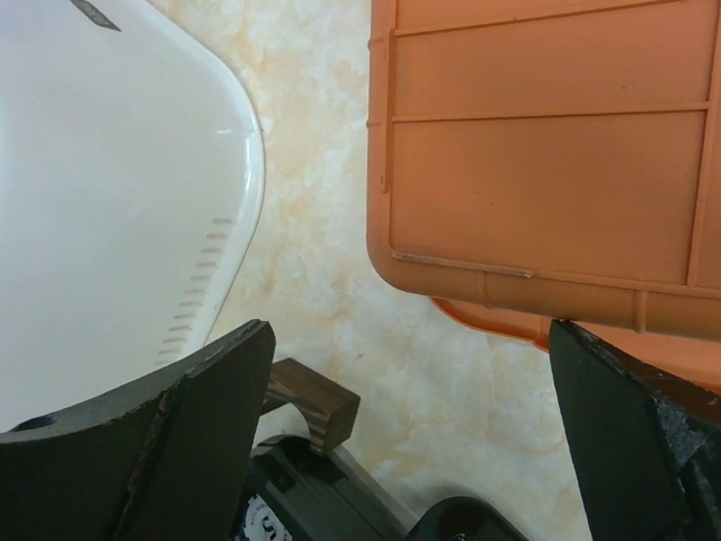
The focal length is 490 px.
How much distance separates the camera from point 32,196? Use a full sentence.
The distance between the lens and point 32,196 is 25 centimetres.
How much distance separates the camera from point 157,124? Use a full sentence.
The distance between the lens and point 157,124 is 29 centimetres.
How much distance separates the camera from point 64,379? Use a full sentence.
The distance between the lens and point 64,379 is 34 centimetres.
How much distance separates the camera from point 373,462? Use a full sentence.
The distance between the lens and point 373,462 is 30 centimetres.
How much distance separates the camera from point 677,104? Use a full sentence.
The distance between the lens and point 677,104 is 11 centimetres.
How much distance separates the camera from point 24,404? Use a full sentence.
The distance between the lens and point 24,404 is 33 centimetres.
